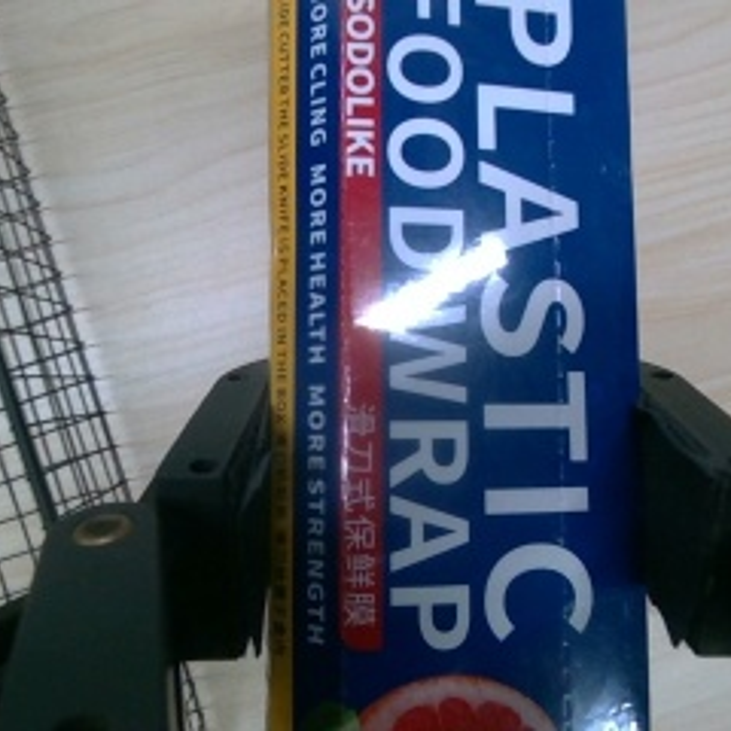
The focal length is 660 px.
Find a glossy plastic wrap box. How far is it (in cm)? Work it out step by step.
Location: (458, 610)
Endpoints: (272, 365), (635, 365)
Apparent span = 635 - 272 = 363 px
Actual span ≈ 4.8 cm
Depth = focal length × actual span / apparent span = 660 × 4.8 / 363 = 8.7 cm
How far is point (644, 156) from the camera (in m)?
0.26
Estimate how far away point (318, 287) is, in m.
0.09
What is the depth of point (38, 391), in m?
0.24
